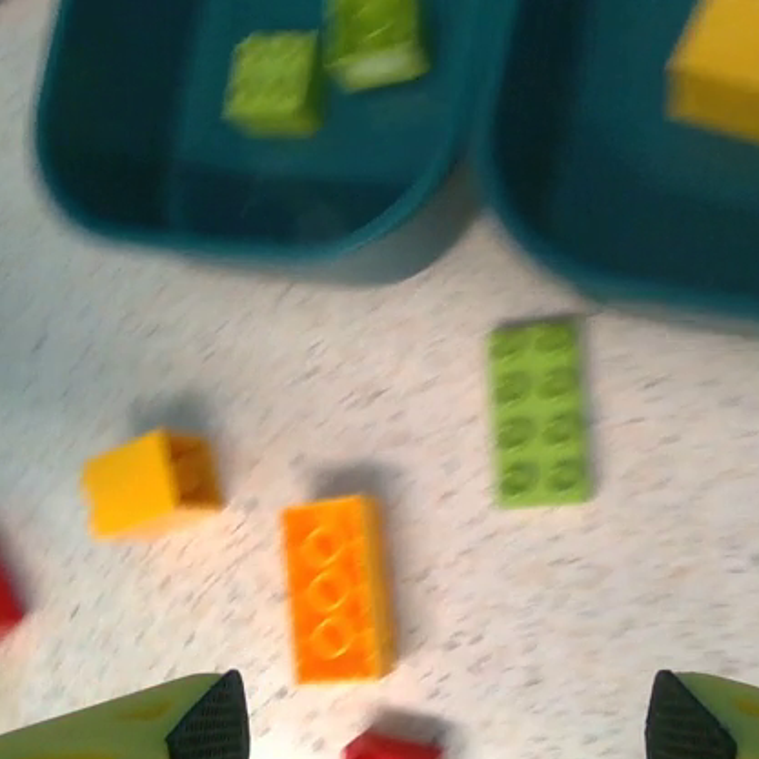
Would a small rightward shift of the gripper, as seen by the wrist camera, take it away from or toward the small yellow brick seen at (x=150, y=479)?
away from
If you scatter-plot the objects' pixel coordinates on matplotlib's default y-up axes without inverting them, which of the green oblong brick seen at (x=541, y=410) or the orange oblong brick seen at (x=337, y=588) is plotted lower?
the green oblong brick
Which side of the small yellow brick seen at (x=150, y=479), left or right from the camera's view, can a gripper come in from sideways with no risk of bumping the green oblong brick seen at (x=541, y=410)?
left
If this photo were rotated 180 degrees, which side of the orange oblong brick seen at (x=337, y=588) would the green oblong brick seen at (x=541, y=410) be on: right or left?
left
If you scatter-plot the objects' pixel coordinates on matplotlib's default y-up axes without inverting them, which of the green oblong brick seen at (x=541, y=410) or the orange oblong brick seen at (x=337, y=588) is plotted higher?
the orange oblong brick
